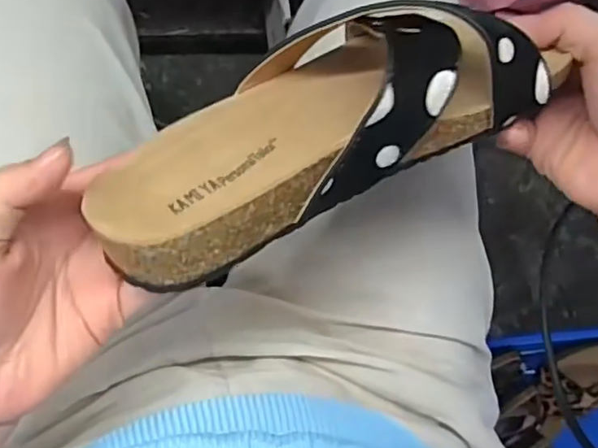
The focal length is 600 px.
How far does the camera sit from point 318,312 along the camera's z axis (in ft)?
1.391

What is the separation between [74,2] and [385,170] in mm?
265

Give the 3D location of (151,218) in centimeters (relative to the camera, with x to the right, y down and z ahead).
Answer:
(-5.9, -0.2, 24.2)

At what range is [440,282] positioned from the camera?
0.416 meters

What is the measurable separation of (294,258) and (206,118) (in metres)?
0.174

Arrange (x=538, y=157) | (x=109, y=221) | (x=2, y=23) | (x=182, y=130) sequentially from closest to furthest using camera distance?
(x=109, y=221) → (x=182, y=130) → (x=538, y=157) → (x=2, y=23)

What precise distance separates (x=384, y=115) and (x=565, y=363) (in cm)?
78.6

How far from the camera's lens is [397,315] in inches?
16.32

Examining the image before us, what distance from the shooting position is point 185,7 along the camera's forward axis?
2.799 ft

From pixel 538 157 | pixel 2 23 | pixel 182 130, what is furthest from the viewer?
pixel 2 23

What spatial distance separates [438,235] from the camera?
1.361 ft

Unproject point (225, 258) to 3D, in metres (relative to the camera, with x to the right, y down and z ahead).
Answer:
(-0.028, 0.013, 0.231)

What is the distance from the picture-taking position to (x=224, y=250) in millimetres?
228

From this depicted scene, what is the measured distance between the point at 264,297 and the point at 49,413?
15.5 centimetres

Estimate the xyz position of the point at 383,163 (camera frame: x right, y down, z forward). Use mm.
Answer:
(34, -25, 247)

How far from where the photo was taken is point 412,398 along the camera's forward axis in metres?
0.394

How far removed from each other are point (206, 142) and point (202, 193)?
0.087 feet

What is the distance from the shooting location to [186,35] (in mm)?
862

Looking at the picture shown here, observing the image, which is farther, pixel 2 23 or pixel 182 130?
pixel 2 23

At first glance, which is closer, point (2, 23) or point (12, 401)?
point (12, 401)

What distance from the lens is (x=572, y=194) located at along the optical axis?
0.303 m

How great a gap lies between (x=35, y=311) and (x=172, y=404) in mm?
111

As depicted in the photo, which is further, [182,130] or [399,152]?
[182,130]
